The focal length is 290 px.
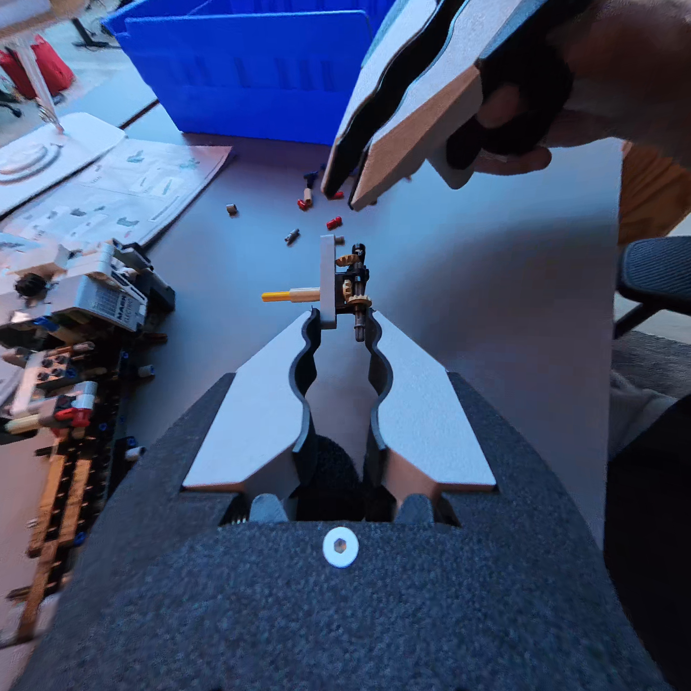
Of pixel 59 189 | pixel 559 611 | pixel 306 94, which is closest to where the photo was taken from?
pixel 559 611

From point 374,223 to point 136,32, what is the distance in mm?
303

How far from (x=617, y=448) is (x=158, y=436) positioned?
1.290 ft

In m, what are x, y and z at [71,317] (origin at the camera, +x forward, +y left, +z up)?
(0.167, 0.158, 0.016)

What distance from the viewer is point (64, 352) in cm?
16.4

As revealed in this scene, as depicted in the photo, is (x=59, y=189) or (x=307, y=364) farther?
(x=59, y=189)

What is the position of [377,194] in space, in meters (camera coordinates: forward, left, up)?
(0.133, -0.015, 0.069)

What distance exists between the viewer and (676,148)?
17.0 centimetres

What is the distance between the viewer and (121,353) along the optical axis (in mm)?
178

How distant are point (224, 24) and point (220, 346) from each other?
11.03 inches

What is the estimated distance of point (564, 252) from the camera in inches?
8.41

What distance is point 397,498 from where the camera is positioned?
0.075 metres

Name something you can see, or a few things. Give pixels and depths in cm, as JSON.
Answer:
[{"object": "blue bin", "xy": [254, 67], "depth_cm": 27.3}, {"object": "grey table", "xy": [486, 299], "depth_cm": 20.3}, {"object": "small gear assembly", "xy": [329, 280], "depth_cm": 14.8}]

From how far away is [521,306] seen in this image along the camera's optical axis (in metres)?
0.196

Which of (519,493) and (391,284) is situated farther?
(391,284)

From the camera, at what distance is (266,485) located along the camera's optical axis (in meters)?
0.065

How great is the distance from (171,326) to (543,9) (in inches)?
10.19

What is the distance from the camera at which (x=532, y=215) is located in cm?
23.5
